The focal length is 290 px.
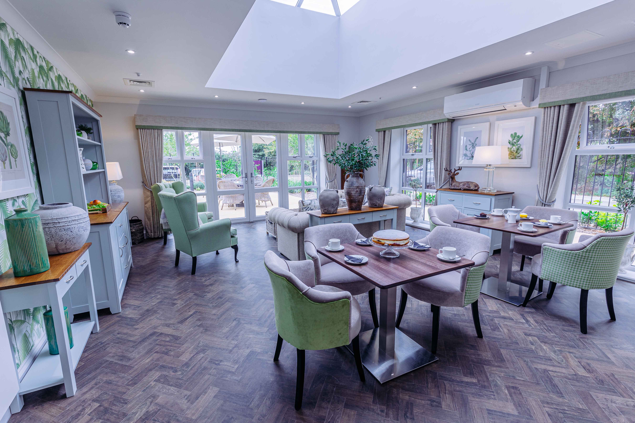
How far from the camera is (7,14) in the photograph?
2205 mm

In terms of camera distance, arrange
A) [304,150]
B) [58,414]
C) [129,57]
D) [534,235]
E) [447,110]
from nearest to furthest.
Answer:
1. [58,414]
2. [534,235]
3. [129,57]
4. [447,110]
5. [304,150]

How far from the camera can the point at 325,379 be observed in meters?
1.99

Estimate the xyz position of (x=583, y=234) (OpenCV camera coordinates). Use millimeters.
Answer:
(3709, 318, 4105)

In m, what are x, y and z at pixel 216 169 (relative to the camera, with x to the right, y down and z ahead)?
(-2.29, -0.96, 6.67)

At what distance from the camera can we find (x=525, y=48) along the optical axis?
10.9ft

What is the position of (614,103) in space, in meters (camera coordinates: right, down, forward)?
(3.75, -1.36, 3.71)

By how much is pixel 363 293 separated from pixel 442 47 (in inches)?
125

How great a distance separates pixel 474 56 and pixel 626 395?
135 inches

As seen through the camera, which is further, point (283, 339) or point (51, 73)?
point (51, 73)

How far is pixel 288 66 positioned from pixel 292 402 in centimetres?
508

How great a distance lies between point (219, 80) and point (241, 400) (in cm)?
460

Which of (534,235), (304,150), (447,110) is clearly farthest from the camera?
(304,150)

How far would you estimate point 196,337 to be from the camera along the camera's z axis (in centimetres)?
247

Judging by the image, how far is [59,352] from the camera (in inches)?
72.7

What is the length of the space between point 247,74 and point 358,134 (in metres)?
3.86

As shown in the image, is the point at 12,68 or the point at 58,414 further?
the point at 12,68

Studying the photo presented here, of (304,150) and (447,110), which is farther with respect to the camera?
(304,150)

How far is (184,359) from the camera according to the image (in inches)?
86.5

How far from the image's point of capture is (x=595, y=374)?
6.51ft

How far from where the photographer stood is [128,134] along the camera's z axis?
566cm

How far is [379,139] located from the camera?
7.25 m

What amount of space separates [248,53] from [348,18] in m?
1.77
